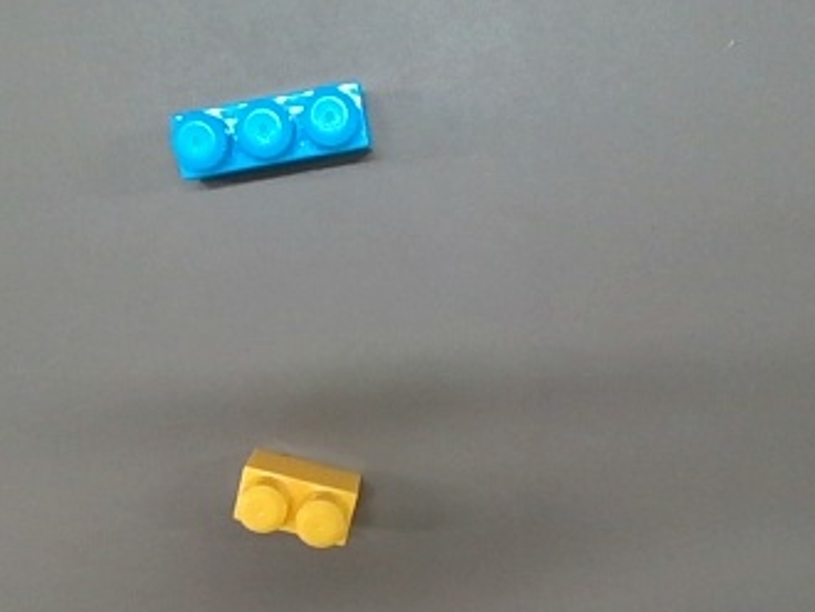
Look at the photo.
With respect to the image's vertical axis, is the blue three-stud brick at [270, 134] displaced down or up from the yellow block at [300, 499]?
Up
Say right or left: which way should the blue three-stud brick at [270, 134] move to be centred horizontally in this photo?
Right
